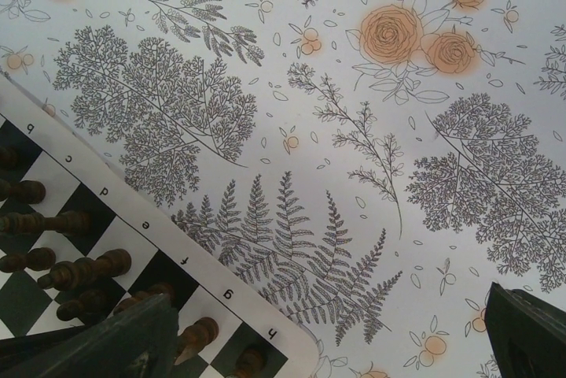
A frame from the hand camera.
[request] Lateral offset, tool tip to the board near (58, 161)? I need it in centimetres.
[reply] 19.8 left
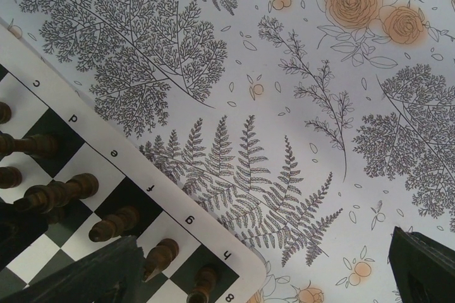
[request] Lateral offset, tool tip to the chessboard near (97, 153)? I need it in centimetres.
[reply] 12.8 left
